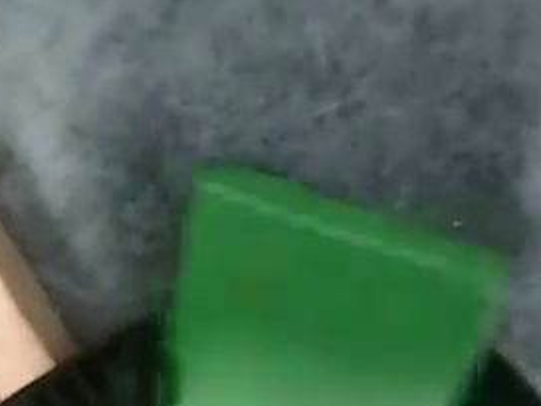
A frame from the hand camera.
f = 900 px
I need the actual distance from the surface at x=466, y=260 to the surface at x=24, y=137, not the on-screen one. ~51 millimetres
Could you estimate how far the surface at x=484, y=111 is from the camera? The depth is 102 millimetres.
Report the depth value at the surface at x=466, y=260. Maybe 98 millimetres.
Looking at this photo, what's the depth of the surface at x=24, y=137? Looks like 101 millimetres.
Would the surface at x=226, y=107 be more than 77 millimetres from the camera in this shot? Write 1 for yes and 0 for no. 1
